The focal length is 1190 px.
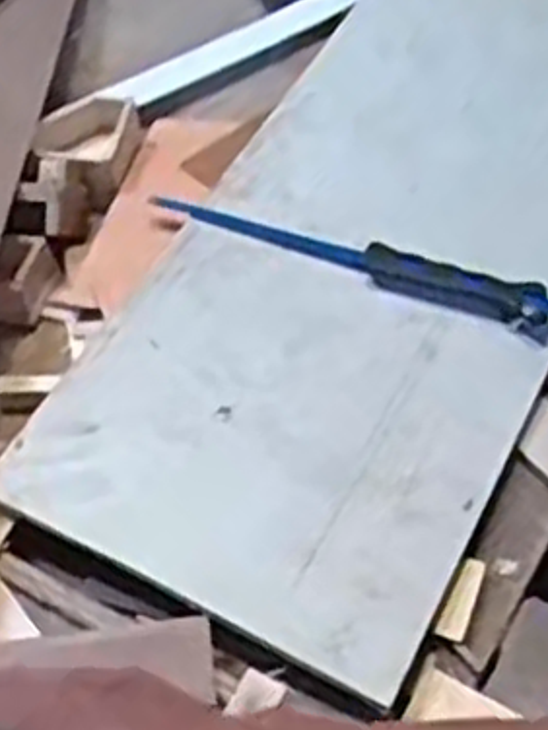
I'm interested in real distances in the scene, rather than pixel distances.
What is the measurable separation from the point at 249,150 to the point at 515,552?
33.5cm

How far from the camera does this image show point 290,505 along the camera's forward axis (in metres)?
0.66

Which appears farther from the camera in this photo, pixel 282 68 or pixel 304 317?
pixel 282 68

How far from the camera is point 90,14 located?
1004mm

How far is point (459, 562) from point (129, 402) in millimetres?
212

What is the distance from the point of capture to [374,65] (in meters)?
0.93

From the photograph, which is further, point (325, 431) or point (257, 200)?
point (257, 200)

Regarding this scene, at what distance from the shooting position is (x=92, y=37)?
97.9cm

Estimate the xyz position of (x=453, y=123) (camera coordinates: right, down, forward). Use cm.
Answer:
(14.0, -18.9, 93.3)

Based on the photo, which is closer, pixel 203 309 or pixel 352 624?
pixel 352 624

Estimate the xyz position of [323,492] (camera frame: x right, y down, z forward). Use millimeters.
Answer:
(27, 71, 668)

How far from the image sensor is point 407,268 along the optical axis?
76.7 cm

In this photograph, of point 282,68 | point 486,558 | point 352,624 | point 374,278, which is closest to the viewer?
point 352,624

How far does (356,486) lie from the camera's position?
2.195 feet

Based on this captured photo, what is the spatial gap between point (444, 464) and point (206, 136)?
0.32 meters

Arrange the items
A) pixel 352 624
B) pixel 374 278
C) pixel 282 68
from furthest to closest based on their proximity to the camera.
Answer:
pixel 282 68
pixel 374 278
pixel 352 624

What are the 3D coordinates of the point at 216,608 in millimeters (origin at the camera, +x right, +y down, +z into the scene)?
(-30, 129, 629)

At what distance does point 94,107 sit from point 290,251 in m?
0.20

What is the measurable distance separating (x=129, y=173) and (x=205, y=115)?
0.324ft

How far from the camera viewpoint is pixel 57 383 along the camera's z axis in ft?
2.41

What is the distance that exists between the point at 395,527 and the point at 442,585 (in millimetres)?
40

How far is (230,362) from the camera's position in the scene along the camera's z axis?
2.377 feet

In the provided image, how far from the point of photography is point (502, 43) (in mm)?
930
